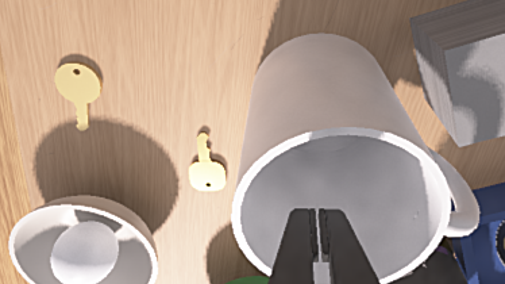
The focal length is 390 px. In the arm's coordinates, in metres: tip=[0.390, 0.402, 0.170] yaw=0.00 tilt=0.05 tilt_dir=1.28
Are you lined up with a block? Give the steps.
Block: at (496, 65)
Going straight down, the gripper lands at: (303, 85)
Offset right in the picture ≈ 0.080 m
Offset up in the picture ≈ 0.031 m
Picture right, in the arm's axes = (cos(yaw), sin(yaw)) = (cos(0.00), sin(0.00)) = (1.000, 0.000)
Picture up, in the arm's axes = (-sin(yaw), cos(yaw)) = (0.000, 1.000)
Move = offset right × picture right + offset up × picture up = 0.080 × (1.000, 0.000) + 0.031 × (0.000, 1.000) = (0.080, 0.031) m
Goal = tip + move = (0.390, 0.402) + (0.080, 0.031) = (0.470, 0.433) m
Distance to move = √(0.080² + 0.031²) = 0.086 m
Lined up (within 0.02 m)? 0.086 ≥ 0.02, so no
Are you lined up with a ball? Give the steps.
Ball: at (84, 253)
Going straight down, the gripper lands at: (303, 85)
Offset right in the picture ≈ -0.134 m
Offset up in the picture ≈ -0.099 m
Picture right, in the arm's axes = (cos(yaw), sin(yaw)) = (cos(0.00), sin(0.00)) = (1.000, 0.000)
Picture up, in the arm's axes = (-sin(yaw), cos(yaw)) = (0.000, 1.000)
Move = offset right × picture right + offset up × picture up = -0.134 × (1.000, 0.000) + (-0.099) × (0.000, 1.000) = (-0.134, -0.099) m
Goal = tip + move = (0.390, 0.402) + (-0.134, -0.099) = (0.256, 0.303) m
Distance to move = √((-0.134)² + (-0.099)²) = 0.167 m
Lined up (within 0.02 m)? 0.167 ≥ 0.02, so no
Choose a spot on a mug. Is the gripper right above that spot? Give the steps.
Mug: at (342, 168)
Going straight down, the gripper lands at: (303, 85)
Offset right in the picture ≈ 0.022 m
Offset up in the picture ≈ -0.044 m
Picture right, in the arm's axes = (cos(yaw), sin(yaw)) = (cos(0.00), sin(0.00)) = (1.000, 0.000)
Picture up, in the arm's axes = (-sin(yaw), cos(yaw)) = (0.000, 1.000)
Move = offset right × picture right + offset up × picture up = 0.022 × (1.000, 0.000) + (-0.044) × (0.000, 1.000) = (0.022, -0.044) m
Goal = tip + move = (0.390, 0.402) + (0.022, -0.044) = (0.412, 0.358) m
Distance to move = √(0.022² + (-0.044)²) = 0.049 m
Lined up (within 0.02 m)? 0.049 ≥ 0.02, so no
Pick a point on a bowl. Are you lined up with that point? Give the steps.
Bowl: at (49, 227)
Going straight down, the gripper lands at: (303, 85)
Offset right in the picture ≈ -0.172 m
Offset up in the picture ≈ -0.105 m
Picture right, in the arm's axes = (cos(yaw), sin(yaw)) = (cos(0.00), sin(0.00)) = (1.000, 0.000)
Picture up, in the arm's axes = (-sin(yaw), cos(yaw)) = (0.000, 1.000)
Move = offset right × picture right + offset up × picture up = -0.172 × (1.000, 0.000) + (-0.105) × (0.000, 1.000) = (-0.172, -0.105) m
Goal = tip + move = (0.390, 0.402) + (-0.172, -0.105) = (0.218, 0.297) m
Distance to move = √((-0.172)² + (-0.105)²) = 0.202 m
Lined up (within 0.02 m)? 0.202 ≥ 0.02, so no
